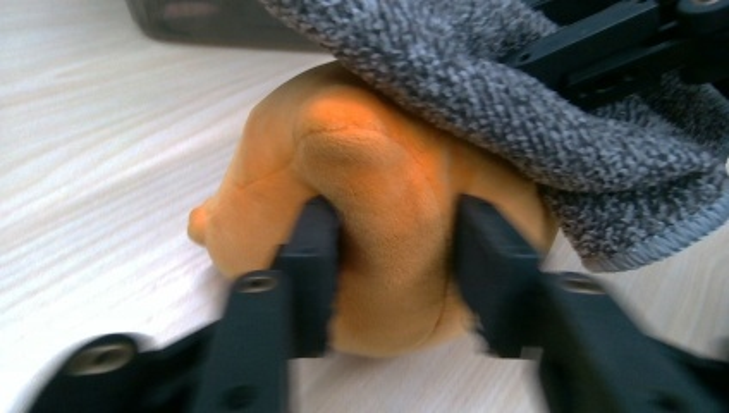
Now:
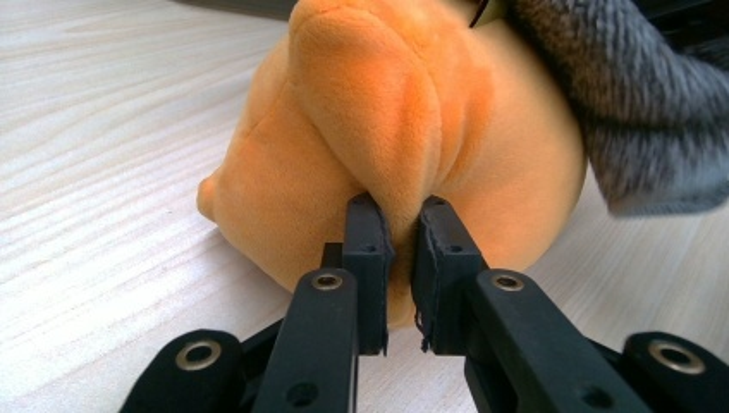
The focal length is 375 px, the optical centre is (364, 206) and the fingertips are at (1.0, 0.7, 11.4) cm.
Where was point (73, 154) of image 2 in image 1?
[66, 188]
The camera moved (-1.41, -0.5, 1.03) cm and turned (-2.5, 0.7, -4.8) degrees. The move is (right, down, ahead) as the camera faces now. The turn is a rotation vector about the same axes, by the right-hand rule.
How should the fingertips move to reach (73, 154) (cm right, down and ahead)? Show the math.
In image 1: (66, 188)
Lens distortion: small
Corrected for the turn = (66, 188) rotated by (2.5, -0.7, 4.8) degrees = (60, 146)
Shift in x = 60 − 73 = -13 px
Pixels from centre = 60 − 364 = -304 px
Depth = (focal length × move right − pixels from centre × move ahead) / shift = (375 × (-1.41) − (-304) × 1.03) / (-13) = (-528.75 − (-313.12)) / (-13) = -215.63 / (-13) = 16.6 cm
Right of the camera ≈ -13.1 cm
Down from the camera ≈ -2.4 cm
From the fingertips = (right, down, depth) − fingertips = (-13.1, -2.4, 16.6) − (1.0, 0.7, 11.4) = (-14.1, -3.1, 5.2) cm
Between the fingers? no
